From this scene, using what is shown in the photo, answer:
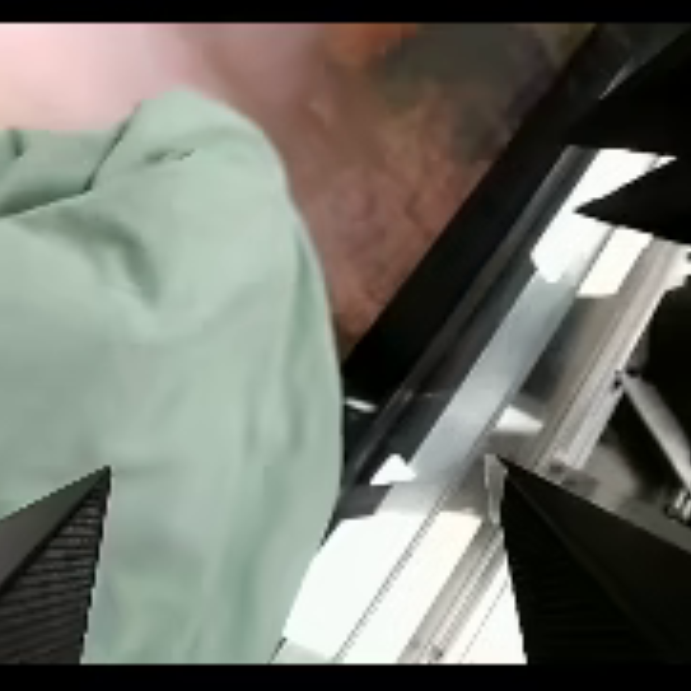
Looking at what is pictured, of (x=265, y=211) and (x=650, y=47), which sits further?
(x=650, y=47)

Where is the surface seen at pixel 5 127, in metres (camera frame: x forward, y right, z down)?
(0.403, -0.152, -0.097)

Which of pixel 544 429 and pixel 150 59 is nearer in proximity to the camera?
pixel 150 59

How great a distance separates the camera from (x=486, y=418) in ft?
1.99

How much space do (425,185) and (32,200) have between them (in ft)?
0.85

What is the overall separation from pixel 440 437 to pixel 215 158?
22.5cm

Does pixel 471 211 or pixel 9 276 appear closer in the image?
pixel 9 276

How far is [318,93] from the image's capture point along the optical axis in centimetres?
52.4

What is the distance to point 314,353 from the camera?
1.678 feet

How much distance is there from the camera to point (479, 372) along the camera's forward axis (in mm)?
600

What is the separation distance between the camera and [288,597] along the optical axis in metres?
0.50

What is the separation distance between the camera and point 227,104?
48.2cm

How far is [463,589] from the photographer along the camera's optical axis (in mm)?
589

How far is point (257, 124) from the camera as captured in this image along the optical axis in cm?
49.5

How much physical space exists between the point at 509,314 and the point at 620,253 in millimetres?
144

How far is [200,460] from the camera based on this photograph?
458 mm

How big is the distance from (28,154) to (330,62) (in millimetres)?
197

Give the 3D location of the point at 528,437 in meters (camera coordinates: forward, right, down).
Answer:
(0.640, 0.126, 0.063)

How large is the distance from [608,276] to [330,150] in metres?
0.27

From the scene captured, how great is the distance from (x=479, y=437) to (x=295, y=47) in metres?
0.27

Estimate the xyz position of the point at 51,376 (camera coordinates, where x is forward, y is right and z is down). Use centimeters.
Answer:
(41.4, -13.5, 1.4)
